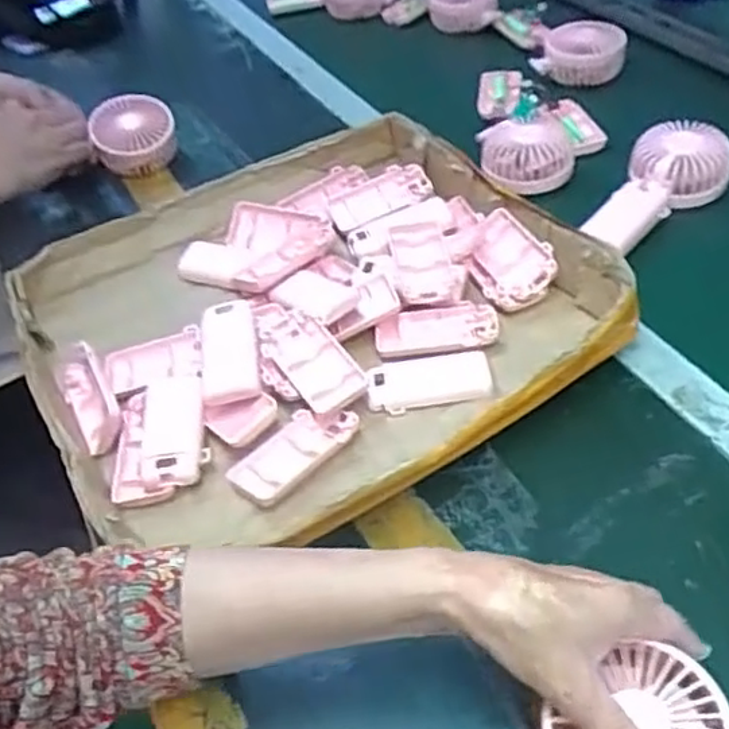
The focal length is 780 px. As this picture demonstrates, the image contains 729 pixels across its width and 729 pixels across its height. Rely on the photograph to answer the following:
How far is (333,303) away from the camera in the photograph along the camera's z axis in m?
0.626

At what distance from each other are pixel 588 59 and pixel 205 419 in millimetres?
657

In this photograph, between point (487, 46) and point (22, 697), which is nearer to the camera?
point (22, 697)

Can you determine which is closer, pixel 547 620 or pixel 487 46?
pixel 547 620

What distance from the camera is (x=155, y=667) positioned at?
0.374 m

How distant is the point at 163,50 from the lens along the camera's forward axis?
1.213m

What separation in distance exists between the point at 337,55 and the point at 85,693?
104.1 cm

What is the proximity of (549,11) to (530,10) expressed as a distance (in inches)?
1.29

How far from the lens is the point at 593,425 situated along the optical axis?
1.828ft

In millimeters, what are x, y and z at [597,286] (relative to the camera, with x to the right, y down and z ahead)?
(182, -61, 608)

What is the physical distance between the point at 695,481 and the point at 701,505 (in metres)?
0.018

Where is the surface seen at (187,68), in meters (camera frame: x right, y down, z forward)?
(-0.253, -0.424, 1.141)

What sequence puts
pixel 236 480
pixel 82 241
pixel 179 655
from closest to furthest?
1. pixel 179 655
2. pixel 236 480
3. pixel 82 241

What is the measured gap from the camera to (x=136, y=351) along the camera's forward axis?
63.2cm

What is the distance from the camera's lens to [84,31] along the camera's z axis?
47.12 inches

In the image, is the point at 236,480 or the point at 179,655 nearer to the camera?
the point at 179,655

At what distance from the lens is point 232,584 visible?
371 mm

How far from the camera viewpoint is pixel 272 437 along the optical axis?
55.6 centimetres

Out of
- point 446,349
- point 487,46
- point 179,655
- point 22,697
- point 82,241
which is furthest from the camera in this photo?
point 487,46

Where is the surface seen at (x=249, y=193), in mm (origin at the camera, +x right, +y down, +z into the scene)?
(-112, -166, 769)

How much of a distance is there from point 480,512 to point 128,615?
240 mm

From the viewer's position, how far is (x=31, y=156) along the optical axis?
0.811 metres

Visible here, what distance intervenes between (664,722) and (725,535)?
0.523 ft
